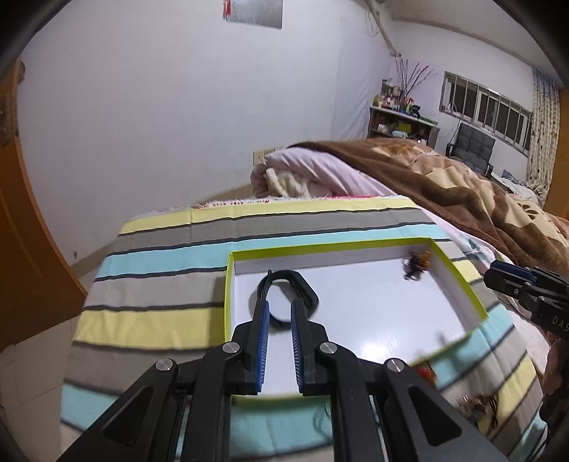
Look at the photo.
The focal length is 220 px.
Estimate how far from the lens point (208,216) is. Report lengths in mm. 336 mm
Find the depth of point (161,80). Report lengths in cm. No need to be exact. 69 cm
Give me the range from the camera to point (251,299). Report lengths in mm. 222 mm
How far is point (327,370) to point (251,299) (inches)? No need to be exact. 6 in
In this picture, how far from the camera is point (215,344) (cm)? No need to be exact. 18 cm
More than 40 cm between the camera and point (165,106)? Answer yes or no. yes
